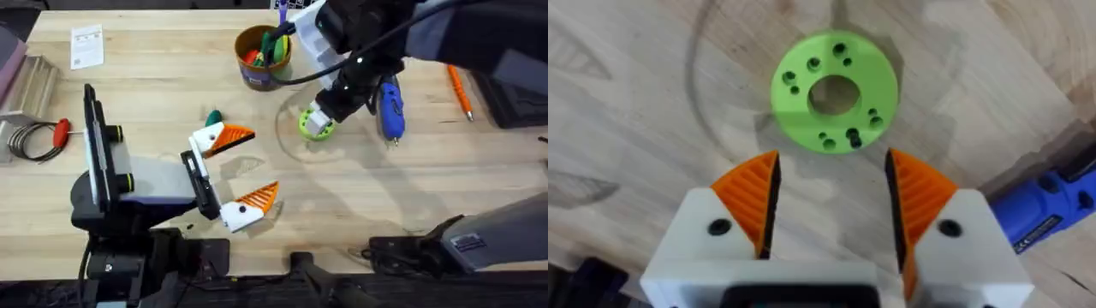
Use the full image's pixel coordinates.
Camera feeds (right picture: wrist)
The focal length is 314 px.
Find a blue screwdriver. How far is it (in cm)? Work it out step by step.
Pixel: (1050, 210)
Edge pixels: (1039, 177), (1067, 227)
Apparent span = √((1067 − 1039)² + (227 − 177)²) = 57 px
Actual span ≈ 4.3 cm
Distance = focal length × actual span ÷ apparent span = 314 × 4.3 ÷ 57 = 23.7 cm
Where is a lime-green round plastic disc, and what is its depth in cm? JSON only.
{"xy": [835, 90], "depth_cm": 23.3}
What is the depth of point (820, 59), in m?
0.204
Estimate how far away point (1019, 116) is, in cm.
24.5
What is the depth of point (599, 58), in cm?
22.3
